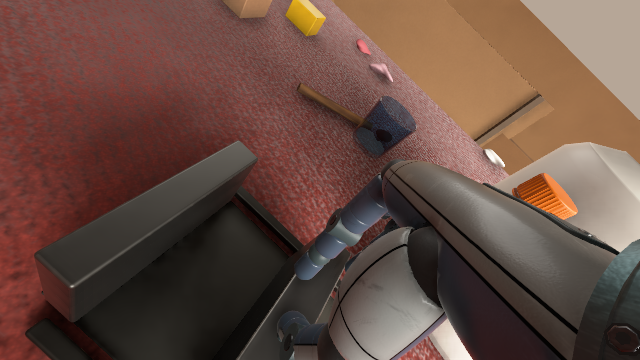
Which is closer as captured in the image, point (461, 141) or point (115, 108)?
point (115, 108)

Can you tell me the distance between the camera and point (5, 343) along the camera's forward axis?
0.138 m

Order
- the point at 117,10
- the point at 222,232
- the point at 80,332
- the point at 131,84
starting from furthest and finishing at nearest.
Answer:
1. the point at 117,10
2. the point at 131,84
3. the point at 222,232
4. the point at 80,332

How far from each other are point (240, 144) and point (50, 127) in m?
0.137

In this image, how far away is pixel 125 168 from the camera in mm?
218

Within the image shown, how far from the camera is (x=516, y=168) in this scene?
4.980ft

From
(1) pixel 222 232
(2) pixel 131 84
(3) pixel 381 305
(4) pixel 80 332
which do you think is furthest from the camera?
(2) pixel 131 84

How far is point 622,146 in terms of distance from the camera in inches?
59.31

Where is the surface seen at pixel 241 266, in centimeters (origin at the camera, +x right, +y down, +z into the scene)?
(-6.3, 6.9, 22.6)

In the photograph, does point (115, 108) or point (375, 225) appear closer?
point (115, 108)

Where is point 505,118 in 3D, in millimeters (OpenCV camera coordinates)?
(934, -310, 1419)

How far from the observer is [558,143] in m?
1.623

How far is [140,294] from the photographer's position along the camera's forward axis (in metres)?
0.179

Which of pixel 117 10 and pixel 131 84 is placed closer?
pixel 131 84

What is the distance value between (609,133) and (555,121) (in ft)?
0.821

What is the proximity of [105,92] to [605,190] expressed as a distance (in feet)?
1.328

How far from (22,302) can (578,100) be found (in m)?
2.094

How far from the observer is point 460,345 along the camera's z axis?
0.896 feet

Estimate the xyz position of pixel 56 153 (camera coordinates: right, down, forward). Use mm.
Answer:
(-185, -19, 198)

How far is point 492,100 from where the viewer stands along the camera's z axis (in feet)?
4.652

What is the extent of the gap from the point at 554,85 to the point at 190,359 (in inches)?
78.15

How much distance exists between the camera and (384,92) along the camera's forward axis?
634 mm

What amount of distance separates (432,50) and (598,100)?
90.7cm
